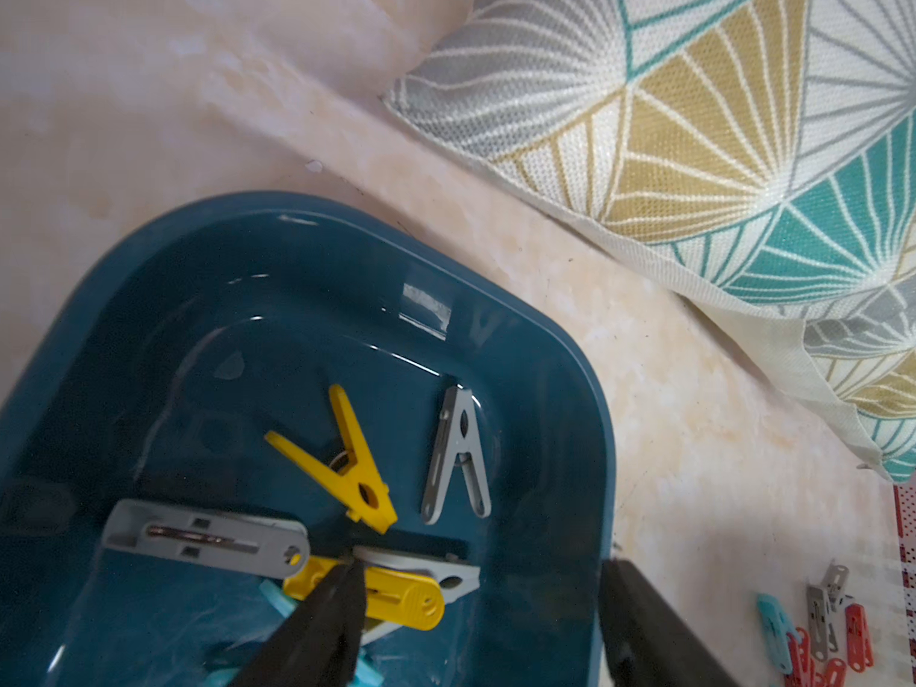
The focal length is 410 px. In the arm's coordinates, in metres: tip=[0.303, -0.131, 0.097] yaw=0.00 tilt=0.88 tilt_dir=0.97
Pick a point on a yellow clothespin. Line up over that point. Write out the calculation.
Yellow clothespin: at (355, 484)
Going straight down, the gripper lands at: (368, 532)
Error right in the picture ≈ -0.008 m
Error up in the picture ≈ 0.017 m
Picture right, in the arm's axes = (cos(yaw), sin(yaw)) = (cos(0.00), sin(0.00)) = (1.000, 0.000)
Picture up, in the arm's axes = (-sin(yaw), cos(yaw)) = (0.000, 1.000)
Move = error right × picture right + error up × picture up = -0.008 × (1.000, 0.000) + 0.017 × (0.000, 1.000) = (-0.008, 0.017) m
Target = tip + move = (0.303, -0.131) + (-0.008, 0.017) = (0.295, -0.114) m
Distance to move = √((-0.008)² + 0.017²) = 0.019 m
Lined up before the move (within 0.02 m)? 0.019 < 0.02, so yes
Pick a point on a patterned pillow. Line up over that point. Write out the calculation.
Patterned pillow: at (777, 148)
Going straight down, the gripper lands at: (368, 532)
Error right in the picture ≈ 0.101 m
Error up in the picture ≈ 0.126 m
Picture right, in the arm's axes = (cos(yaw), sin(yaw)) = (cos(0.00), sin(0.00)) = (1.000, 0.000)
Picture up, in the arm's axes = (-sin(yaw), cos(yaw)) = (0.000, 1.000)
Move = error right × picture right + error up × picture up = 0.101 × (1.000, 0.000) + 0.126 × (0.000, 1.000) = (0.101, 0.126) m
Target = tip + move = (0.303, -0.131) + (0.101, 0.126) = (0.404, -0.005) m
Distance to move = √(0.101² + 0.126²) = 0.161 m
Lined up before the move (within 0.02 m)? 0.161 ≥ 0.02, so no
